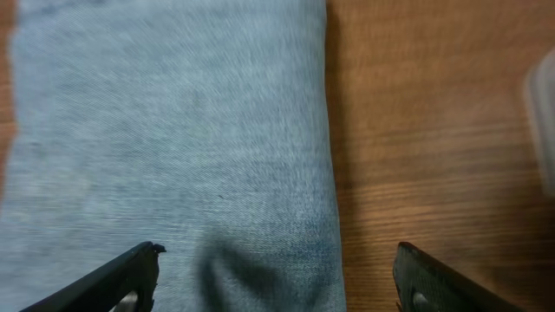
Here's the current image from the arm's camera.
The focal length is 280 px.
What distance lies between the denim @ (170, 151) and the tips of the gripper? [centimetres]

The denim @ (170, 151) is located 7.1 centimetres from the end effector's fingertips.

